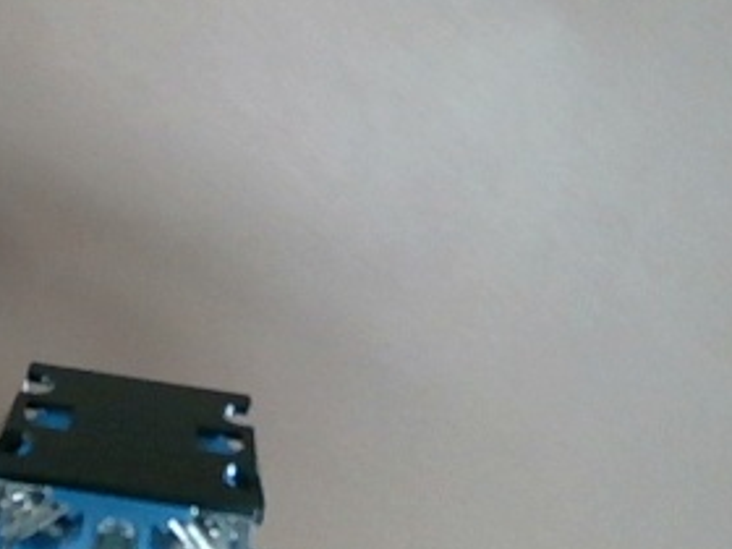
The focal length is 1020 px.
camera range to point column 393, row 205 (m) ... 0.385
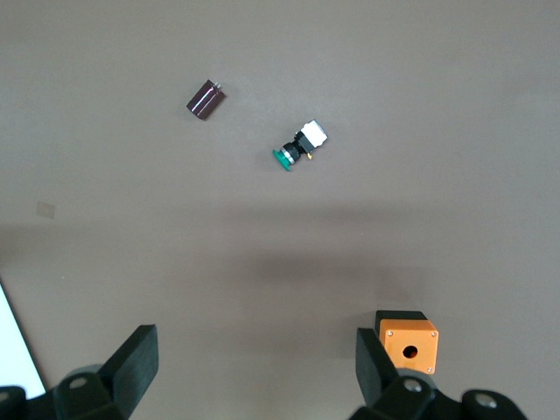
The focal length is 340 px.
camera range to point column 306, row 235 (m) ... 0.537
